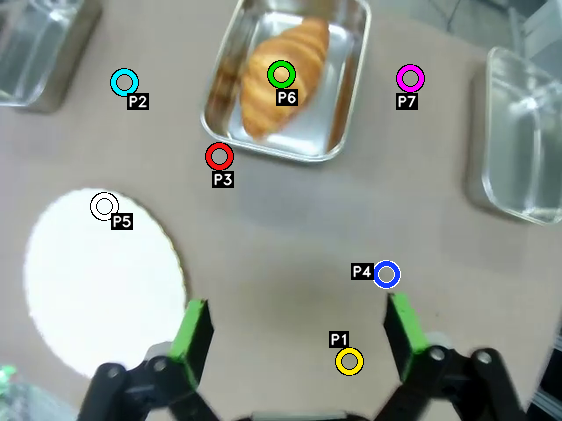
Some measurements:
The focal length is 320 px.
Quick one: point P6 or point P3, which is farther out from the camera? Point P3
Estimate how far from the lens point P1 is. 11.9 inches
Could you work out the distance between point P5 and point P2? 5.8 inches
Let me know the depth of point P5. 11.7 inches
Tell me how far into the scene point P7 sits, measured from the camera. 12.1 inches
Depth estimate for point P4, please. 12.0 inches
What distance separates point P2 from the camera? 12.4 inches
